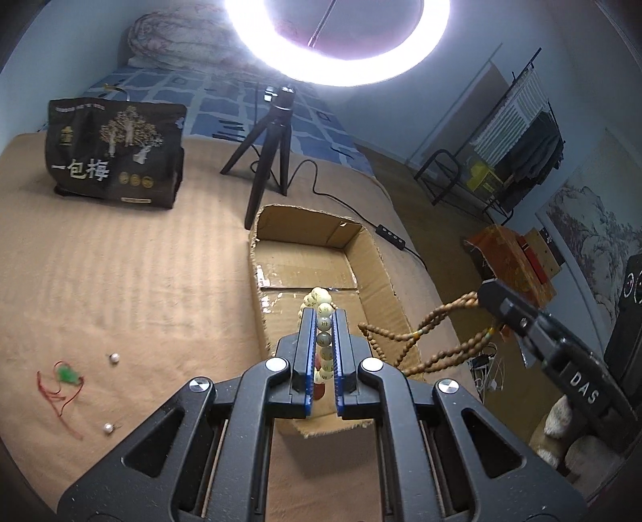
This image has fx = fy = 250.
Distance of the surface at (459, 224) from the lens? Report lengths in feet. The surface at (459, 224) lies at roughly 5.9ft from the camera.
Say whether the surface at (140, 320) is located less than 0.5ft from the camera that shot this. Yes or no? No
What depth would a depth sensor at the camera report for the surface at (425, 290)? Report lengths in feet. The surface at (425, 290) appears at a camera distance of 1.5ft.
